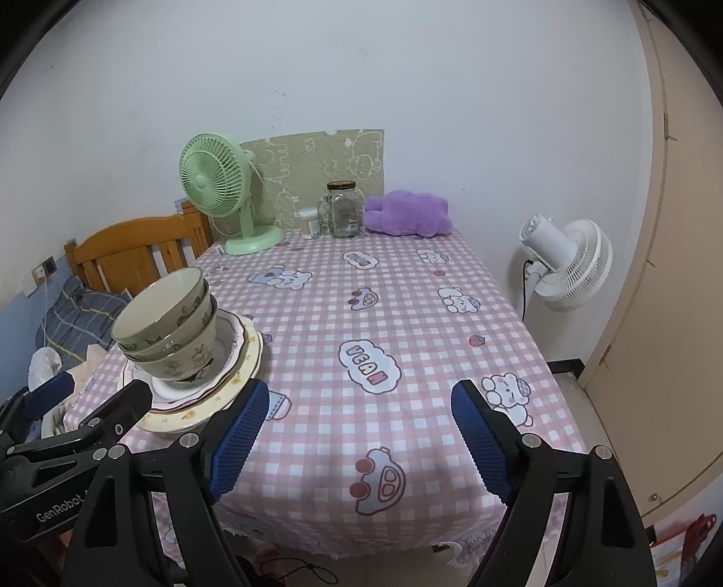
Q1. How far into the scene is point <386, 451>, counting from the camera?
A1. It's 23.8 centimeters away.

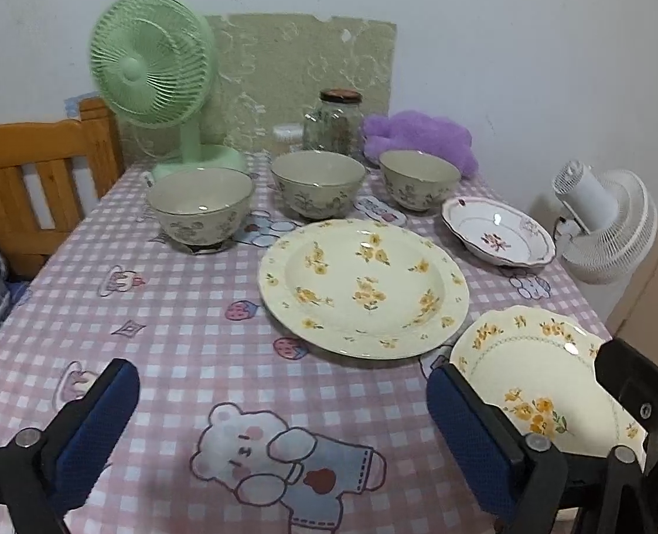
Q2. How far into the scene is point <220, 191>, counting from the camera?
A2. It's 43.4 centimeters away.

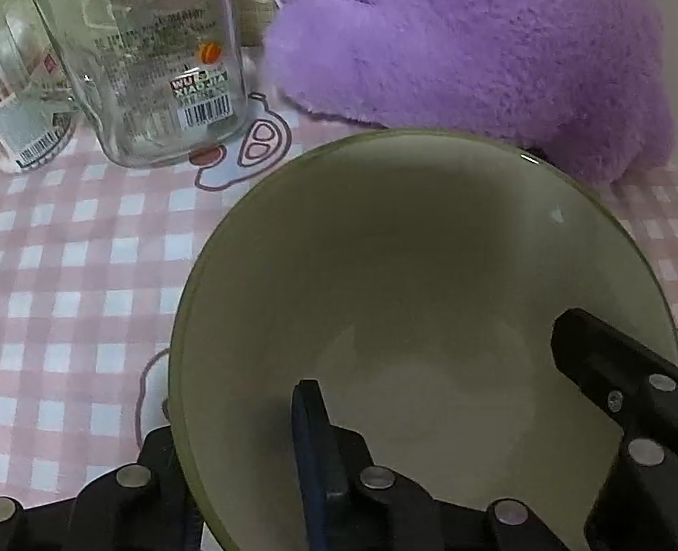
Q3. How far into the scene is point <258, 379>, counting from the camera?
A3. It's 10.9 centimeters away.

